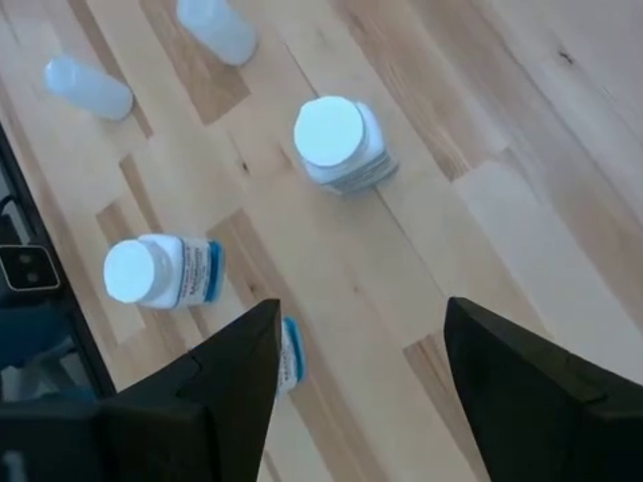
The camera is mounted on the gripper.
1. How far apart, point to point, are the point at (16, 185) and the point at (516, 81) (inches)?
18
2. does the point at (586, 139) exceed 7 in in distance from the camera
Yep.
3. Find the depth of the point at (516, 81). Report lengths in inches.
11
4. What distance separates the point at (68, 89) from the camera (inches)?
13
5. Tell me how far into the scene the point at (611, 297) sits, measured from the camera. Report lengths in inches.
10
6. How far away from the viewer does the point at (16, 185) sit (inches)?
16
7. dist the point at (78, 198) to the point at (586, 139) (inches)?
16
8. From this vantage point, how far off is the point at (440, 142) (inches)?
12
